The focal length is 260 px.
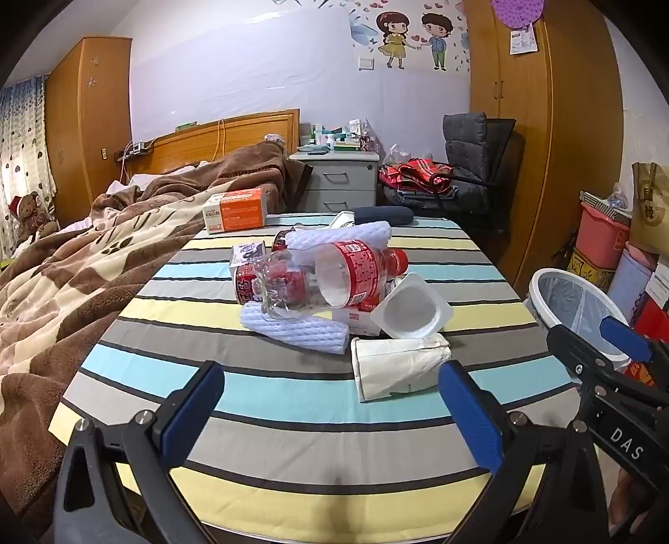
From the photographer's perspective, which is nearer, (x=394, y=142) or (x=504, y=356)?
(x=504, y=356)

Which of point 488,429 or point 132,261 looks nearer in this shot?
point 488,429

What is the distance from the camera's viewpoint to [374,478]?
0.14 m

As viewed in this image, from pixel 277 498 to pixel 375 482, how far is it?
69 millimetres

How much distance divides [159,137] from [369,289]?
194.2cm

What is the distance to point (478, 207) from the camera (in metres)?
0.86

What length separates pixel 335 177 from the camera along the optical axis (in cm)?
105.6

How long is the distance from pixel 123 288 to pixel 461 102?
5.916 ft

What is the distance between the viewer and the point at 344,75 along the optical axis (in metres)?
1.13

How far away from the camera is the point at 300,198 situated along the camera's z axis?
1096mm

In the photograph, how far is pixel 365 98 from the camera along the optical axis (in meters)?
1.20

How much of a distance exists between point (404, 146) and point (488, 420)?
161.0 centimetres

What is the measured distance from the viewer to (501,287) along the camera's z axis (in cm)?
32.6

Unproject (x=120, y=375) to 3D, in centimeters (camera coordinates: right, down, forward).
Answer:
(-22.8, 9.5, 19.7)

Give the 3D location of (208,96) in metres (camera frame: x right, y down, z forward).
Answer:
(-0.809, -1.270, 1.206)

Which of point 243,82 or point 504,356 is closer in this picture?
point 504,356

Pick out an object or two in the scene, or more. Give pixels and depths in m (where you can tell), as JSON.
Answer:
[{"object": "red label", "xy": [335, 276], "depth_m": 0.212}, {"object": "striped cloth", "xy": [293, 402], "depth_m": 0.196}, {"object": "white plastic cup", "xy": [412, 308], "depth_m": 0.234}, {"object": "crushed paper cup", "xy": [397, 366], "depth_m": 0.192}, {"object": "brown blanket", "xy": [63, 272]}, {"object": "orange box", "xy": [236, 209], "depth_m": 0.473}]

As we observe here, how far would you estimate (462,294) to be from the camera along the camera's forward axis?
31.5cm
